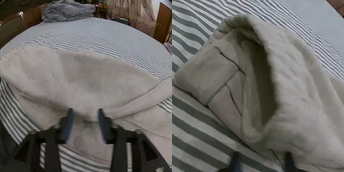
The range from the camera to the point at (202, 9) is 23.3 cm.
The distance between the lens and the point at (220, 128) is 15.6 cm.
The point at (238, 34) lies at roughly 15.9 cm from the camera.
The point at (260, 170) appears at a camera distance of 15.5 cm.
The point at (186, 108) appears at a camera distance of 14.6 cm.
